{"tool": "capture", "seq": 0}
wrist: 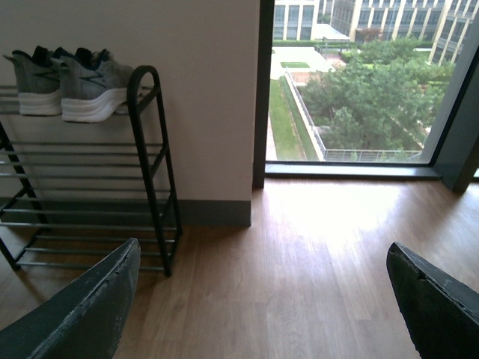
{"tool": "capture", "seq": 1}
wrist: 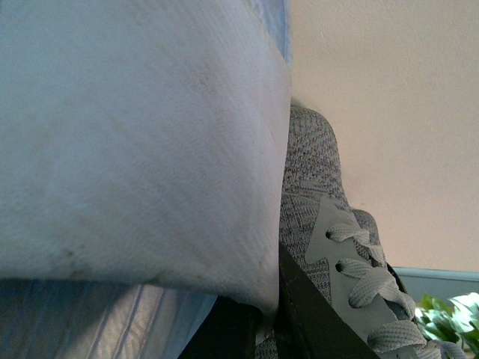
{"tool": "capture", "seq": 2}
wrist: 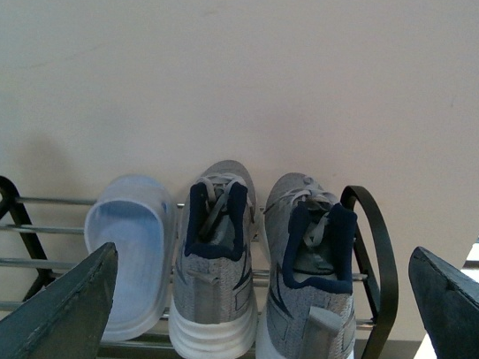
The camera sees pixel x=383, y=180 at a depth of 500 mm.
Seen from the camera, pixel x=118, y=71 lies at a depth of 427 mm.
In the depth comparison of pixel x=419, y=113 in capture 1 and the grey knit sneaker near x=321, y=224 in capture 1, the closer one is the grey knit sneaker near x=321, y=224 in capture 1.
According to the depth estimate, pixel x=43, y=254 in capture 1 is 72 mm from the camera.
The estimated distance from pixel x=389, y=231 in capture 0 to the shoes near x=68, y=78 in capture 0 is 1051 mm.
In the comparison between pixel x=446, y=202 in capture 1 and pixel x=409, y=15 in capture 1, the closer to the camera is pixel x=409, y=15 in capture 1.
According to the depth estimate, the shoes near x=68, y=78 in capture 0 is 555 mm from the camera.
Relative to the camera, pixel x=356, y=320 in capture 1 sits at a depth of 101 mm.
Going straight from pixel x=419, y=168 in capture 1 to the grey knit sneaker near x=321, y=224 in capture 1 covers 139 mm.
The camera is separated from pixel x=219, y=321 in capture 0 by 769 mm.
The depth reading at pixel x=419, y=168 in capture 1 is 220 mm.
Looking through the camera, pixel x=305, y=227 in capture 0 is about 1064 mm away.
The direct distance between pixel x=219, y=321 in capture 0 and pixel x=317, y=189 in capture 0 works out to 701 mm.
